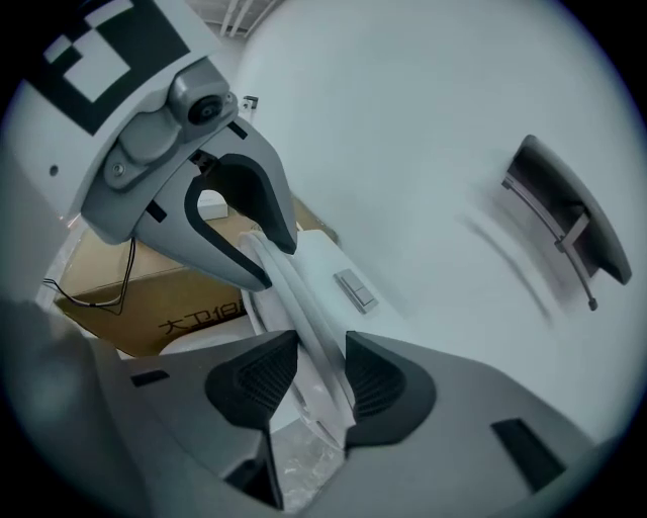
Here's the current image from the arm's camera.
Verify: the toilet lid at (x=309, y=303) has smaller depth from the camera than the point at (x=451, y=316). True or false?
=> true
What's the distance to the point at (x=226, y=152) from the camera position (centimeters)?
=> 7.4
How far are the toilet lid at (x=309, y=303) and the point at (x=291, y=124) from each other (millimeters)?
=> 858
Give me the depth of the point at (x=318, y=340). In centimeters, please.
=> 10.1
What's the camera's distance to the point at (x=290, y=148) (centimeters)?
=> 65.1
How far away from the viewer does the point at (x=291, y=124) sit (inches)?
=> 24.0
